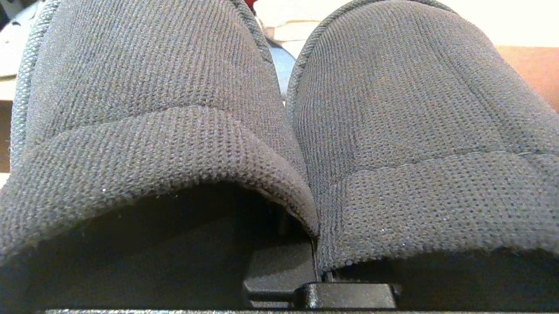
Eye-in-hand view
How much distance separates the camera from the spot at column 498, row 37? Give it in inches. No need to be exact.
Approx. 23 in

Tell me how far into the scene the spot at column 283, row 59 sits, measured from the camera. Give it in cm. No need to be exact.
Approx. 70 cm

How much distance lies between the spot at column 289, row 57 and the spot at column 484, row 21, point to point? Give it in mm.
Approx. 418 mm

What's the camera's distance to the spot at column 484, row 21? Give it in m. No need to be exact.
Approx. 0.57 m

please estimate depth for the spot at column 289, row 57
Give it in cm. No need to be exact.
Approx. 71 cm

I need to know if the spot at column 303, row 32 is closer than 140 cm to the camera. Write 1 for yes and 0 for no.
1

